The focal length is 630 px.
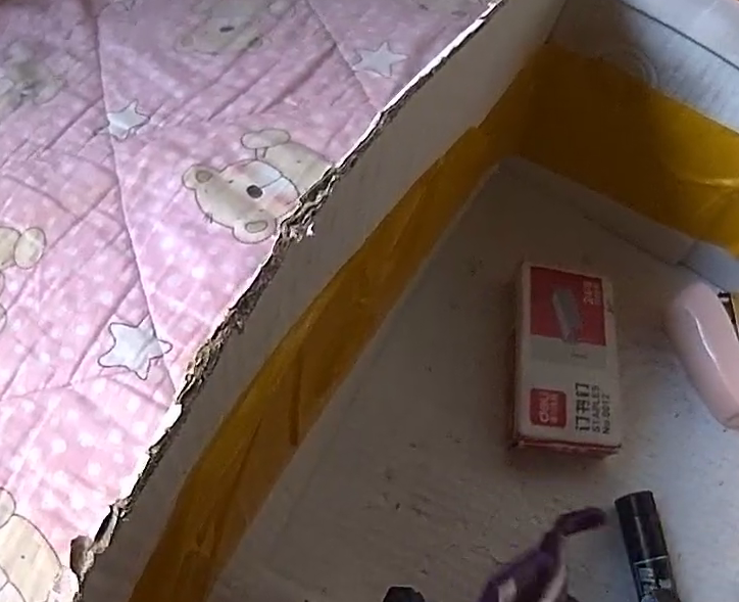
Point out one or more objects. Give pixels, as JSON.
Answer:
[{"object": "cardboard box", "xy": [370, 172]}]

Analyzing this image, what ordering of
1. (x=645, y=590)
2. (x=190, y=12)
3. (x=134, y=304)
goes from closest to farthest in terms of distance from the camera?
(x=645, y=590)
(x=134, y=304)
(x=190, y=12)

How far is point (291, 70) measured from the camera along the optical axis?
29.9 cm

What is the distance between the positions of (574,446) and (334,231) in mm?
125

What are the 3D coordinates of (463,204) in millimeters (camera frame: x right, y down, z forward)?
(36, -38, 247)

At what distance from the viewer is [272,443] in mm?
138

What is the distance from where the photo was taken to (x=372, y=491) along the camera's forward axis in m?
0.19

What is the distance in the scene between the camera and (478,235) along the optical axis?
0.808 ft

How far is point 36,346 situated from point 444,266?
0.521 feet

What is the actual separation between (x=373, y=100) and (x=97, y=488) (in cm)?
20.2

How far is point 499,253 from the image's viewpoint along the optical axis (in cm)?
24.4

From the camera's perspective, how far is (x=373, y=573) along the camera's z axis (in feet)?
0.59

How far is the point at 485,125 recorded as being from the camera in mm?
194

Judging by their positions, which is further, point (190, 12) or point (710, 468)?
point (190, 12)

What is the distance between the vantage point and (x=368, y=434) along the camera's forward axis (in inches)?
8.02

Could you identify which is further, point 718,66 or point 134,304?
point 134,304

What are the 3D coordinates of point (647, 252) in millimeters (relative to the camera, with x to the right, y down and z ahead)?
(116, -24, 251)
